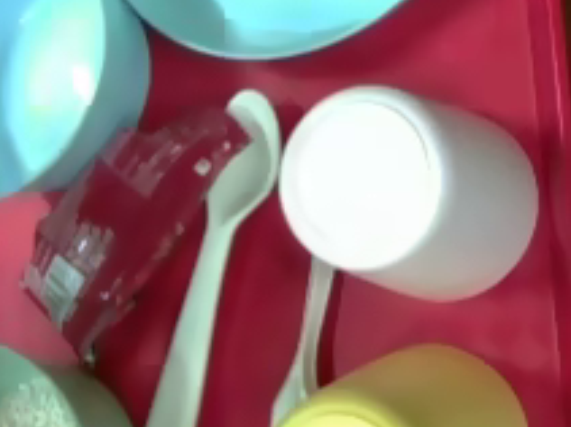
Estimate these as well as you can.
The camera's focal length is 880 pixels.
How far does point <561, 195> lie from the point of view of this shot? about 30.6 centimeters
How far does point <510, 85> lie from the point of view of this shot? about 33.0 centimeters
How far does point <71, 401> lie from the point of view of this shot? about 34.6 centimeters
